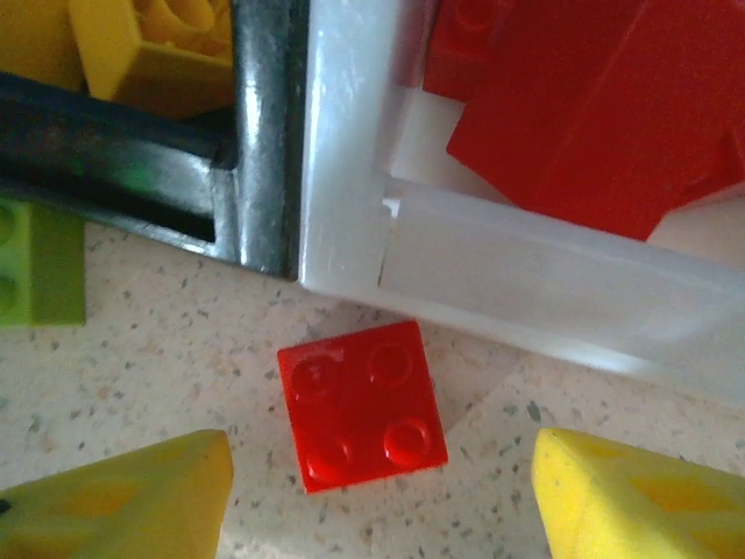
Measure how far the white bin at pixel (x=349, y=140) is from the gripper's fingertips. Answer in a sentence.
Right now, the white bin is 2.4 inches from the gripper tips.
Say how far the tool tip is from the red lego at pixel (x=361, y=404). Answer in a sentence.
Measured from the fingertips, the red lego at pixel (x=361, y=404) is 0.4 inches away.
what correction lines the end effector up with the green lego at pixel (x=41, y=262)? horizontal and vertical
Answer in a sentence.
Aligning the claw with the green lego at pixel (x=41, y=262) in the gripper's frame takes 3.1 inches to the left and 1.2 inches up.
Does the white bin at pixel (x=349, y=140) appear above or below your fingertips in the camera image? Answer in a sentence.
In the camera image, the white bin at pixel (x=349, y=140) is above the fingertips.
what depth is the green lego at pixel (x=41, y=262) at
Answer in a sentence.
The distance between the lens and the green lego at pixel (x=41, y=262) is 4.1 inches.
